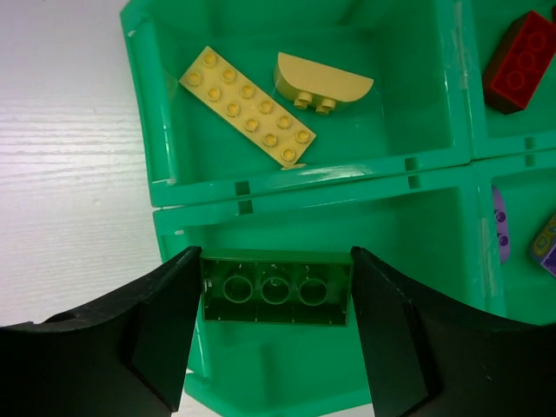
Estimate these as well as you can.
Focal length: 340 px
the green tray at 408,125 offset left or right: 8.4 centimetres to the right
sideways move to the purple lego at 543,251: 20.4 centimetres to the right
